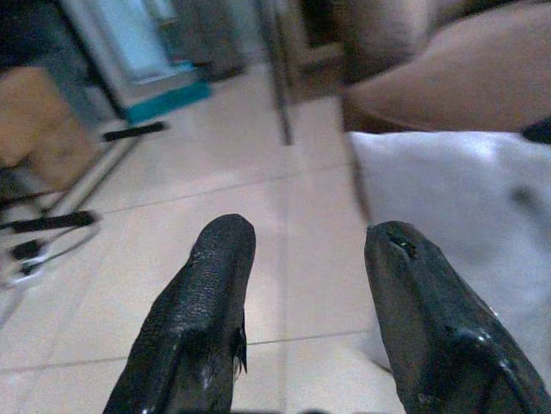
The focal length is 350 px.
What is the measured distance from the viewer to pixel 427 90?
0.521m

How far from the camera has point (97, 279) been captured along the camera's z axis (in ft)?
3.056

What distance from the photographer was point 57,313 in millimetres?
876

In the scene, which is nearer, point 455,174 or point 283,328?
point 455,174

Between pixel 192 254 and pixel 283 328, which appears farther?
pixel 283 328

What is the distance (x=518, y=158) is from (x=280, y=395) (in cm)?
51.1

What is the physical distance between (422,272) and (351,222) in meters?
0.812

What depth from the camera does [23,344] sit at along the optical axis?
32.69 inches

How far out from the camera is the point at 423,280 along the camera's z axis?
6.8cm

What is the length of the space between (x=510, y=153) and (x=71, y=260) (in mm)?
1099

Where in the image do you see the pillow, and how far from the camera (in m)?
(465, 197), 0.400 m

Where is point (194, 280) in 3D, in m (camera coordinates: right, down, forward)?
(-0.017, 0.014, 0.067)

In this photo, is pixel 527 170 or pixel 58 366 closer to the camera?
pixel 527 170

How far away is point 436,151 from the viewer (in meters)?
0.423

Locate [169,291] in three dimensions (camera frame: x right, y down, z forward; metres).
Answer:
(-0.021, 0.016, 0.066)

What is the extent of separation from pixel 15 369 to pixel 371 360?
0.782 metres

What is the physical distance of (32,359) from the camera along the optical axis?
0.793m

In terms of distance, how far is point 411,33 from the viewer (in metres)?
0.589
